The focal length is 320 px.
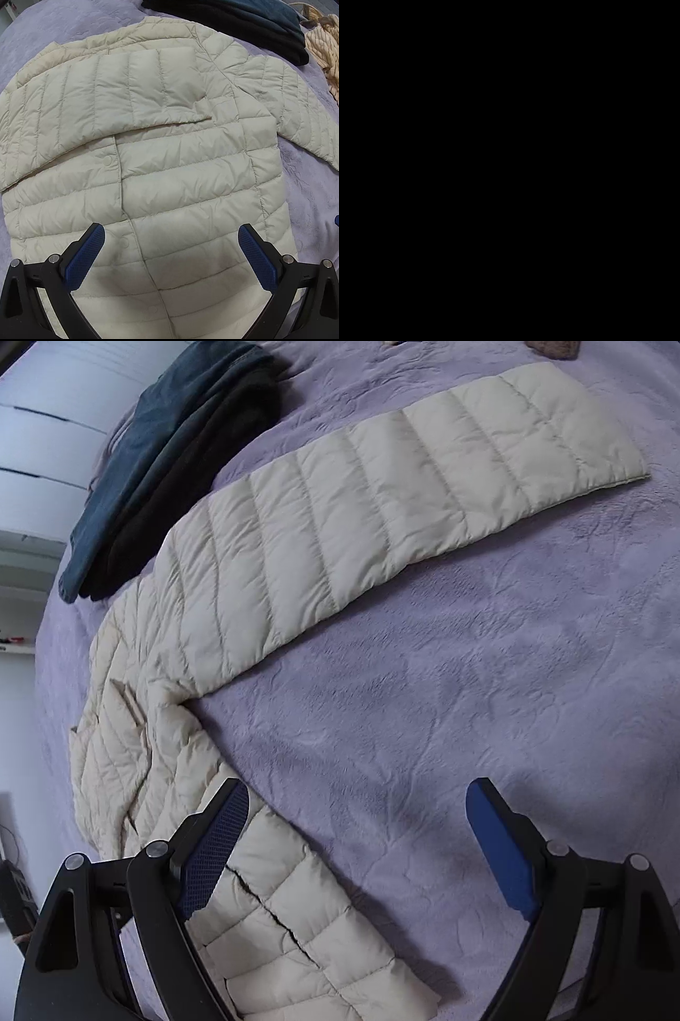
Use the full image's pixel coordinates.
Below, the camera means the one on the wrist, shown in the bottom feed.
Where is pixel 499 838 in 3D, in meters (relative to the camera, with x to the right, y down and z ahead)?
(0.048, 0.047, 0.080)

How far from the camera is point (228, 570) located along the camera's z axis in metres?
0.218

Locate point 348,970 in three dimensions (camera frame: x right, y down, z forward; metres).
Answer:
(0.002, 0.186, 0.144)

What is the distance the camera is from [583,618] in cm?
12.6

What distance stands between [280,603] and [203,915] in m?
0.285

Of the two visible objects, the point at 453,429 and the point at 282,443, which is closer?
the point at 453,429

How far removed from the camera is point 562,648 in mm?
131

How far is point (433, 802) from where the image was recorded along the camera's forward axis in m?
0.156

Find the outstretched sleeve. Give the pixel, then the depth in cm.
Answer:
[407, 497], 16.3 cm

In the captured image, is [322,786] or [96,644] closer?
[322,786]

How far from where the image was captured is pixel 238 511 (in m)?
0.216

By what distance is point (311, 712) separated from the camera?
0.198 m

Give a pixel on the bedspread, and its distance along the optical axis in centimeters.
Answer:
(546, 681), 13.4 centimeters

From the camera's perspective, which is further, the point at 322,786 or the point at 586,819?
the point at 322,786

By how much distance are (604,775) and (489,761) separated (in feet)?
0.207

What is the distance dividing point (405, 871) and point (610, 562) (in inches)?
8.28

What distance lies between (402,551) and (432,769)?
0.118 metres

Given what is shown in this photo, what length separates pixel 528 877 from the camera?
58mm

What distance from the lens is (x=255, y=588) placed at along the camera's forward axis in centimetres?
20.7
